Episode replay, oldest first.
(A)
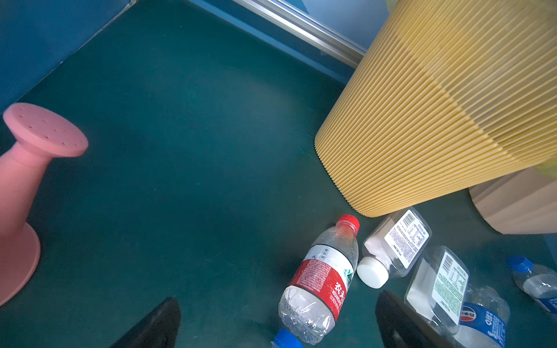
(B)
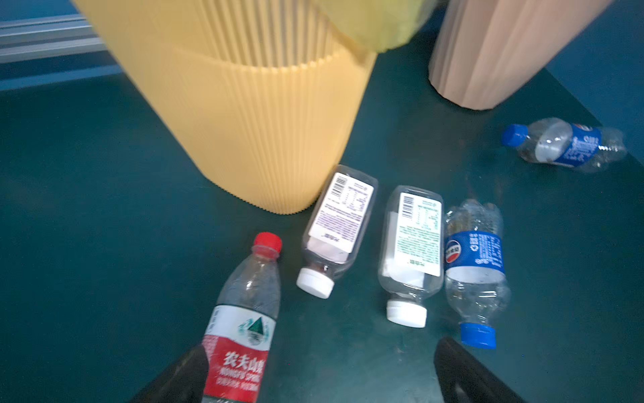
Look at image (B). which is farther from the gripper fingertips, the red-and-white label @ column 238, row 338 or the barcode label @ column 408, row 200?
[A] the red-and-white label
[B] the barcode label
B
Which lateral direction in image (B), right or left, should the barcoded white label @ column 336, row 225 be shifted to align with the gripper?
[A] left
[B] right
A
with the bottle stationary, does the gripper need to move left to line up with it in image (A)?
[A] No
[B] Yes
A
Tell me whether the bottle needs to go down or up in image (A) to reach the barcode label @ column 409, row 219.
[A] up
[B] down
A
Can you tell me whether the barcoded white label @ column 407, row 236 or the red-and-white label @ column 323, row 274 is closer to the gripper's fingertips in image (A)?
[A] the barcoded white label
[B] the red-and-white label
B
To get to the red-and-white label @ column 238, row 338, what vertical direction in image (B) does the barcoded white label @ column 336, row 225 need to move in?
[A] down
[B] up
A
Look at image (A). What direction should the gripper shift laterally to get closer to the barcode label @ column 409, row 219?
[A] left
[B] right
B
